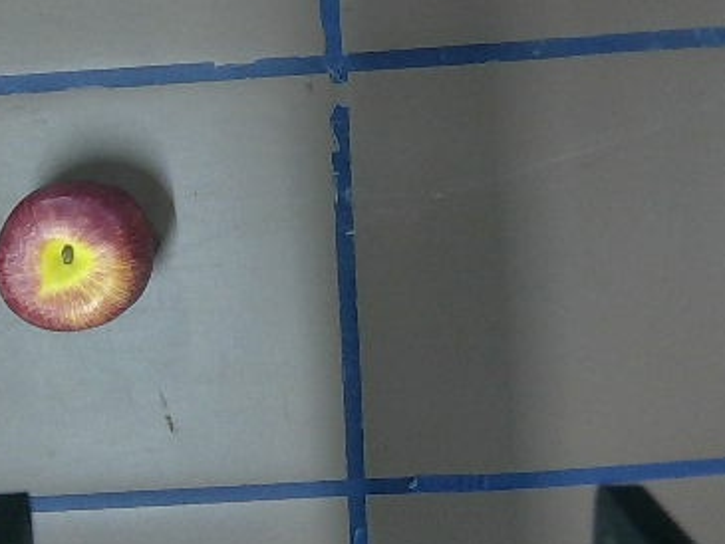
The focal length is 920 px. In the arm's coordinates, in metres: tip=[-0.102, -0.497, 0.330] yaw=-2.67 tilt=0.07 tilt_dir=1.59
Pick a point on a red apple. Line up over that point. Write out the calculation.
Red apple: at (74, 259)
Going straight down, the gripper lands at: (277, 183)
Error right in the image ≈ -0.098 m
Error up in the image ≈ -0.027 m
Image right, in the arm's axes = (cos(yaw), sin(yaw)) = (cos(-2.67), sin(-2.67)) = (-0.891, -0.454)
Image up, in the arm's axes = (-sin(yaw), cos(yaw)) = (0.454, -0.891)
Move = error right × image right + error up × image up = -0.098 × (-0.891, -0.454) + (-0.027) × (0.454, -0.891) = (0.075, 0.069) m
New position = tip + move = (-0.102, -0.497) + (0.075, 0.069) = (-0.027, -0.428) m
Length of the move = √(0.075² + 0.069²) = 0.102 m
Lined up to begin with (within 0.02 m)? 0.102 ≥ 0.02, so no
